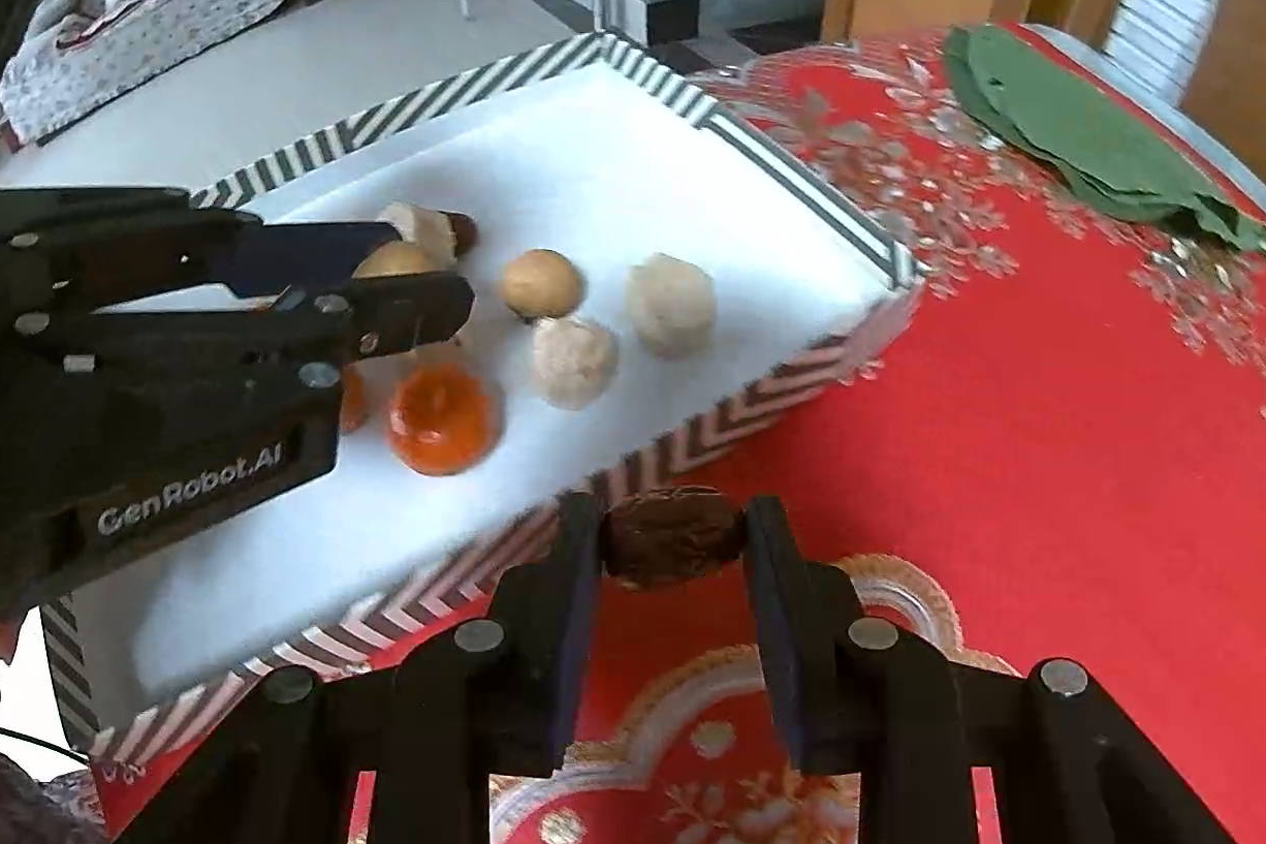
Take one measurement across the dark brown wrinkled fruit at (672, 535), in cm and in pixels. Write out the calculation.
Actual size ≈ 1.8 cm
Opposite edges: (663, 490), (681, 581)
Size in the image = √((681 - 663)² + (581 - 490)²) = 93 px
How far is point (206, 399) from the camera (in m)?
0.07
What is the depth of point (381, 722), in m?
0.07
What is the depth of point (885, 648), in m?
0.07
